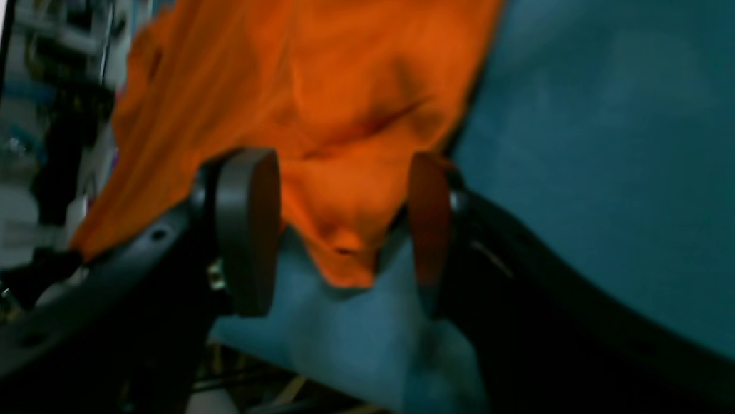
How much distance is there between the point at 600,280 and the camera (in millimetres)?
117

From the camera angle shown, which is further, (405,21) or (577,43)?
(405,21)

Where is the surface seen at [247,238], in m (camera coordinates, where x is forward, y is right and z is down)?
(0.082, -0.026, 0.007)

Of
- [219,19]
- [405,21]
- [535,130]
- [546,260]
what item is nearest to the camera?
[546,260]

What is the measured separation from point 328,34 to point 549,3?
10.9 cm

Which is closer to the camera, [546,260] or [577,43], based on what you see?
[546,260]

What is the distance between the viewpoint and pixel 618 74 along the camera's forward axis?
0.397 feet

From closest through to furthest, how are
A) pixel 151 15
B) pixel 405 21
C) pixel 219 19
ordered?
pixel 405 21, pixel 219 19, pixel 151 15

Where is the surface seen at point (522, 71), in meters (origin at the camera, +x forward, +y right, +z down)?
(0.142, 0.055, -0.048)

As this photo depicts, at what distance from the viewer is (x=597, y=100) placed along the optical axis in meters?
0.124

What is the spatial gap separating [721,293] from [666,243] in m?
0.016

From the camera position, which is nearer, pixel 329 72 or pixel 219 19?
pixel 329 72

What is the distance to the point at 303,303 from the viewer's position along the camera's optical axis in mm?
210

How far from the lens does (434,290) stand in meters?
0.093

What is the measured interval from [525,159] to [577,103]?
2.3cm

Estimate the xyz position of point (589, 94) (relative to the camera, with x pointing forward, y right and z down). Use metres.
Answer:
(0.126, 0.069, -0.035)

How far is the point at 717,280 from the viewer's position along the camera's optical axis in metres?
0.100

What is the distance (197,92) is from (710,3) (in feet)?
1.108

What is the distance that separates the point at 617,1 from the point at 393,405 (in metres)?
0.162

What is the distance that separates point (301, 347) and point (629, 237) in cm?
15.7

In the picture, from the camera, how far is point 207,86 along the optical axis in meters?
0.325

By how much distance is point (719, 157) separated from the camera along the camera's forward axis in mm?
103

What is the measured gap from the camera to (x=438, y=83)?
0.531 ft
